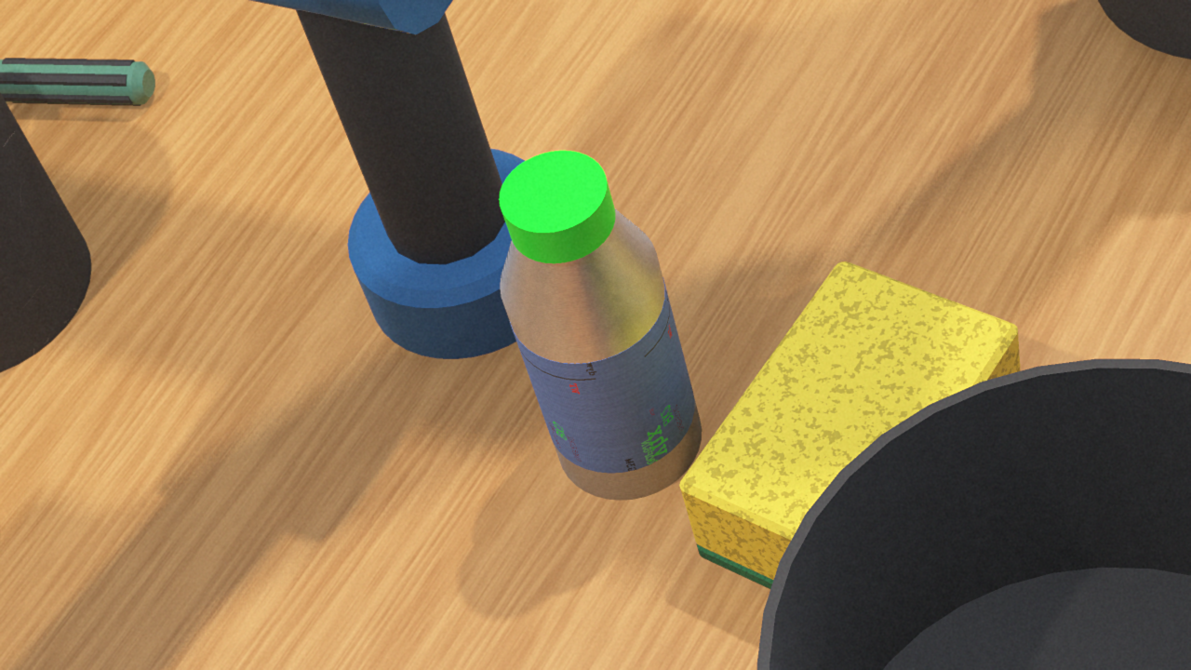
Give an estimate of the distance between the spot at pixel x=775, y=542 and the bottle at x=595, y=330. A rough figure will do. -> roughly 0.08 m
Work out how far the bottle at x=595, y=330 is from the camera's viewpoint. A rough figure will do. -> It's roughly 0.60 m from the lens.
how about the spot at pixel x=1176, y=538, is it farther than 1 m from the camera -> No.
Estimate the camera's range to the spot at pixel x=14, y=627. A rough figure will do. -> 0.68 m or so.
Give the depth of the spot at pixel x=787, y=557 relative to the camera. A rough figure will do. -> Its depth is about 0.53 m.
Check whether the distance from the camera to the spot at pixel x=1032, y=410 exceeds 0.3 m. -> Yes.
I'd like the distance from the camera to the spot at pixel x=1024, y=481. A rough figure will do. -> Approximately 0.58 m.
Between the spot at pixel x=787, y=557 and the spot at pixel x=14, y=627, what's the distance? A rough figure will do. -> Close to 0.28 m.
